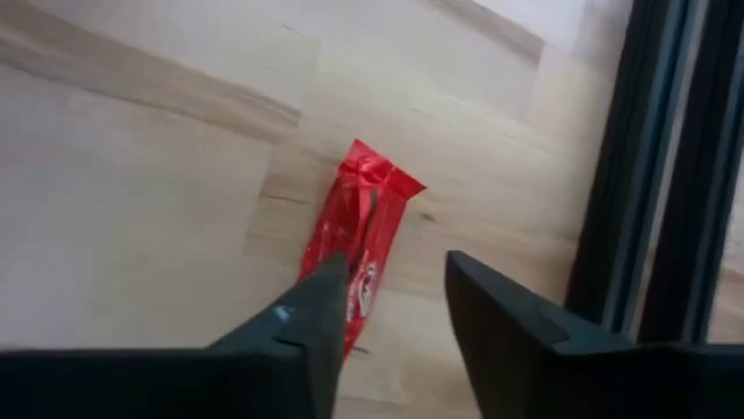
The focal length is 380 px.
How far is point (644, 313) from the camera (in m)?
0.18
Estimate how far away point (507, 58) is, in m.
0.17
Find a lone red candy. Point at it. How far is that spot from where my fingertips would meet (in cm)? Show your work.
Where the fingertips would meet: pixel (406, 272), depth ≈ 10.9 cm
Lone red candy: pixel (353, 238), depth ≈ 13.7 cm
Forward = object depth − fingertip depth = 13.7 − 10.9 = 2.8 cm
Right of the fingertips ≈ -1.6 cm
Down from the fingertips ≈ -0.8 cm
Total distance = √(forward² + right² + down²) = √(2.8² + (-1.6)² + (-0.8)²) = 3.3 cm
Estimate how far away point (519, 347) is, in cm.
6.9
